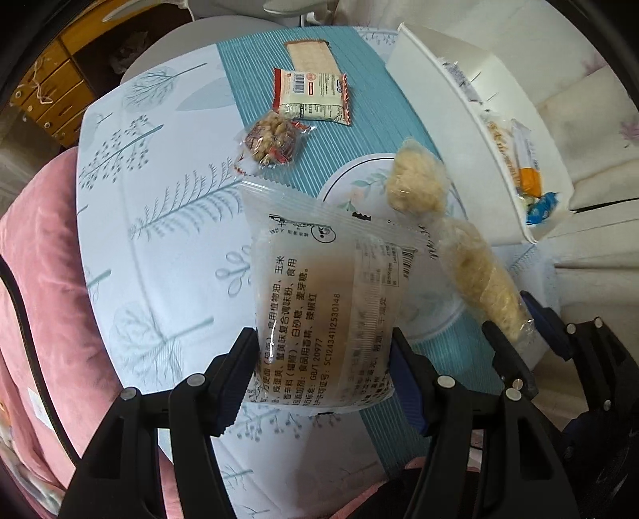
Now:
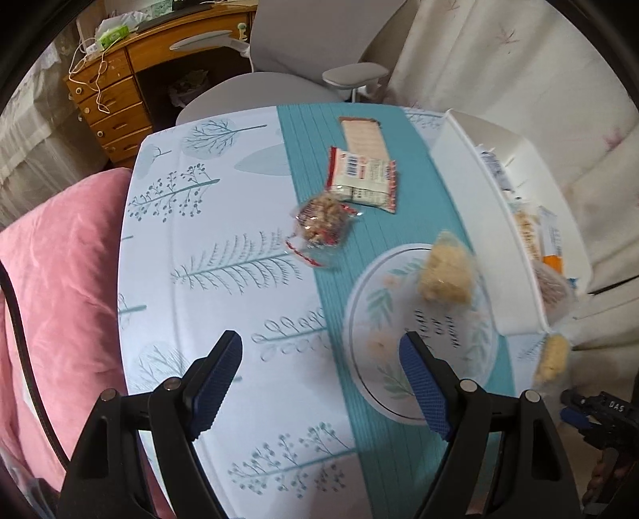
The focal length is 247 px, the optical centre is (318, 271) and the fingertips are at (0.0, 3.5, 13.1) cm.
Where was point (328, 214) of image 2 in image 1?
[276, 133]
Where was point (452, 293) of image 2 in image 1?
[423, 201]
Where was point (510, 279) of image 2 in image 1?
[486, 188]
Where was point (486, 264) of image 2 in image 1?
[458, 172]
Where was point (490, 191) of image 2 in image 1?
[457, 102]
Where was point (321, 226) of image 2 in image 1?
[270, 145]
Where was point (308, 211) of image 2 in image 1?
[255, 133]
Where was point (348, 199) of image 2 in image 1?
[298, 116]
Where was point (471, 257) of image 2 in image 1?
[440, 165]
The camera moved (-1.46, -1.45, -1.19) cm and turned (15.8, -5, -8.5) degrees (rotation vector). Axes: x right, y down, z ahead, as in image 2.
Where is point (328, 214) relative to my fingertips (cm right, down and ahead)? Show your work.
In image 1: (276, 133)
Lens distortion: too large to triangulate
Depth ≈ 23.4 cm
Right of the camera = (x - centre x) * depth / focal length = (328 - 318) * 23.4 / 247 = 0.9 cm
Down from the camera = (y - centre y) * depth / focal length = (214 - 271) * 23.4 / 247 = -5.4 cm
From the fingertips = (right, down, depth) - fingertips = (0.9, -5.4, 23.4) - (0.0, 3.5, 13.1) = (0.9, -8.9, 10.3) cm
Between the fingers? no
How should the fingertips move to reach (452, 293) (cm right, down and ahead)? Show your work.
In image 1: (423, 201)
Lens distortion: too large to triangulate
Depth ≈ 22.2 cm
Right of the camera ≈ 13.5 cm
Down from the camera ≈ 2.2 cm
From the fingertips = (right, down, depth) - fingertips = (13.5, 2.2, 22.2) - (0.0, 3.5, 13.1) = (13.5, -1.3, 9.1) cm
Between the fingers? no
